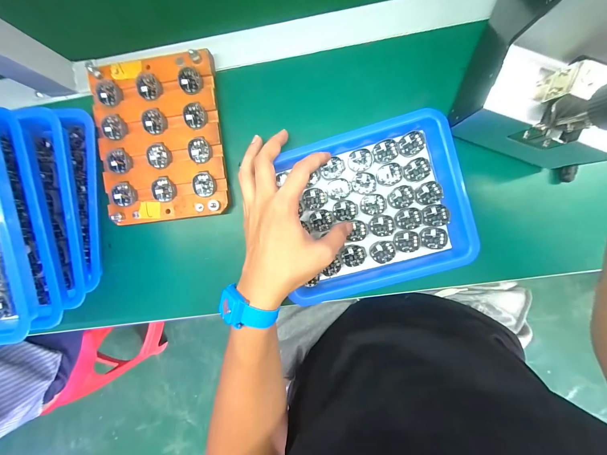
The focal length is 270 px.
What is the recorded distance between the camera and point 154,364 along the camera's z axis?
121.1 centimetres

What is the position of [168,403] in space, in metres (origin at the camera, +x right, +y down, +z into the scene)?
(-0.620, 0.804, 1.222)

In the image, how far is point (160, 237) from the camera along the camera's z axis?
18.38 inches

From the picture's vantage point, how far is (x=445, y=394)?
0.763 feet

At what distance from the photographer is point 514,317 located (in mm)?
409

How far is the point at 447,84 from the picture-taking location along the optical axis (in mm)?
301

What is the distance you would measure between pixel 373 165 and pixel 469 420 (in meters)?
0.244

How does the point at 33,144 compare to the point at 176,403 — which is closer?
the point at 33,144

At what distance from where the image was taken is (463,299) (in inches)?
15.95

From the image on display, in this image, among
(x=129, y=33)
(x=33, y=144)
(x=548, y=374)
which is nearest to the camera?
(x=33, y=144)

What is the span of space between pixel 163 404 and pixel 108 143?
1.340 metres

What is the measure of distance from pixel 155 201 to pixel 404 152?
11.53 inches

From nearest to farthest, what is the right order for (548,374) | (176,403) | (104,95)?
(104,95), (548,374), (176,403)

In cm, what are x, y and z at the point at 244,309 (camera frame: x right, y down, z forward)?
(-5.6, 7.8, 25.2)

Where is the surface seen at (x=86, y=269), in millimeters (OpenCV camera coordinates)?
(-252, 49, 309)

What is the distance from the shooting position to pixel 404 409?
24.0 cm

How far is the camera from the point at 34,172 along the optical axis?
26.0 centimetres

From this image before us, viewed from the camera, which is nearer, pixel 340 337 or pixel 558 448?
pixel 558 448

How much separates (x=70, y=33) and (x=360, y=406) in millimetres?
663

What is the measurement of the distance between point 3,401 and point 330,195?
2.247 ft

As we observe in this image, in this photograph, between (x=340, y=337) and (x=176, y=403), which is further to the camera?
(x=176, y=403)

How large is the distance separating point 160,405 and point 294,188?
56.75 inches

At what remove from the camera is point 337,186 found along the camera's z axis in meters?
0.306
